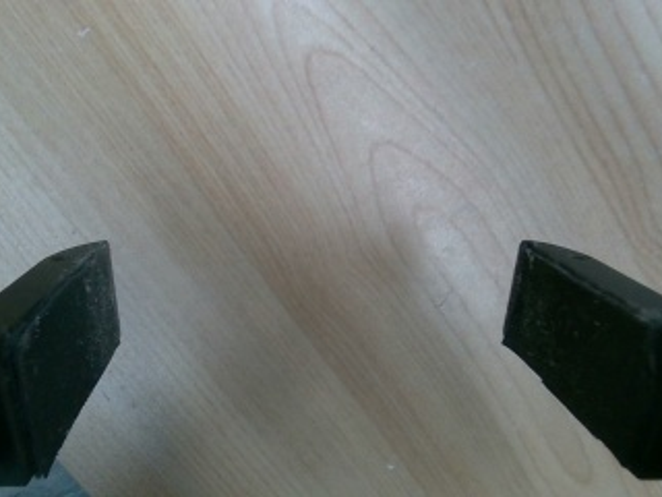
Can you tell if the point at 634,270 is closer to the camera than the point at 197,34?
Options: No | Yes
No
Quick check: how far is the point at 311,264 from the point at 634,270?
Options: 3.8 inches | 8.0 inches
3.8 inches
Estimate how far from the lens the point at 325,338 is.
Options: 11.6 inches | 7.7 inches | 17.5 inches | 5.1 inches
5.1 inches
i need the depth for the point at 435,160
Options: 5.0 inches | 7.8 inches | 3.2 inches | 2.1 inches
5.0 inches
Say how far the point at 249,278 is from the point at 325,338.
1.1 inches.
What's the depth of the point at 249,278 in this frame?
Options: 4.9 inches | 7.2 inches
4.9 inches
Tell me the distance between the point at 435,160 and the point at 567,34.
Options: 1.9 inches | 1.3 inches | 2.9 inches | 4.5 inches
1.9 inches
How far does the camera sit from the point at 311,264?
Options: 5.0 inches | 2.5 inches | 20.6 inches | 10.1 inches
5.0 inches
